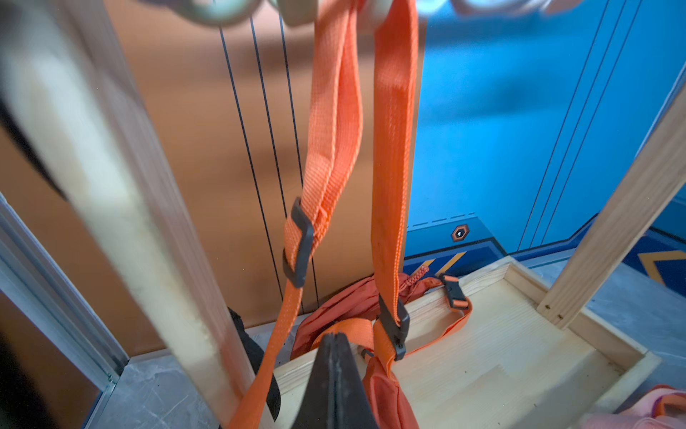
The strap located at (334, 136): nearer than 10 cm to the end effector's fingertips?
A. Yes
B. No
A
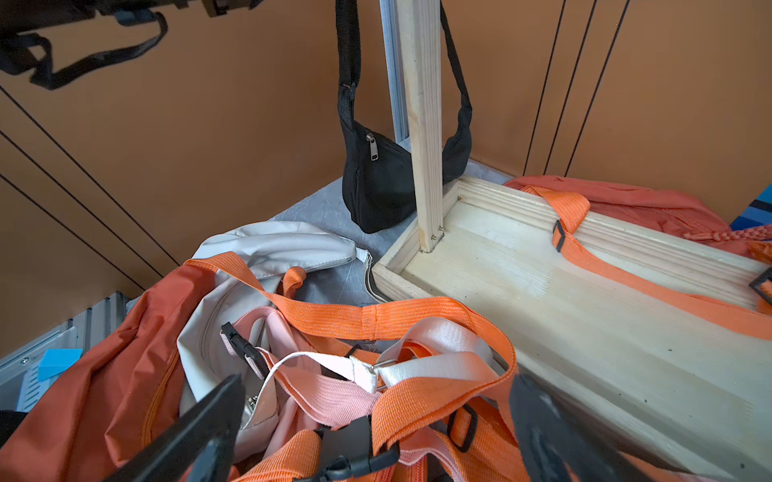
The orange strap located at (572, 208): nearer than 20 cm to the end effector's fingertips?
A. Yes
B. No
B
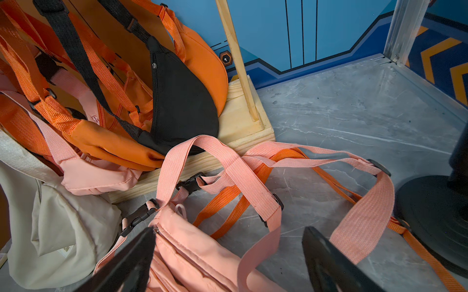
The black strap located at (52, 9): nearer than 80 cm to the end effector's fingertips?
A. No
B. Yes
B
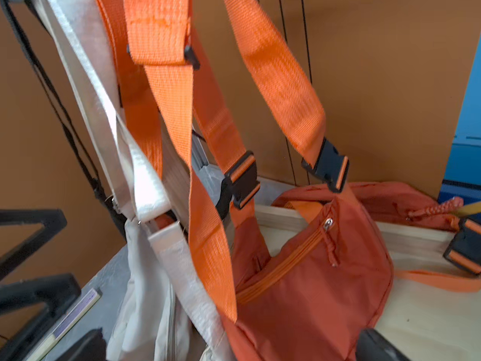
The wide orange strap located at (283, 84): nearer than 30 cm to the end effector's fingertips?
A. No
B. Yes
B
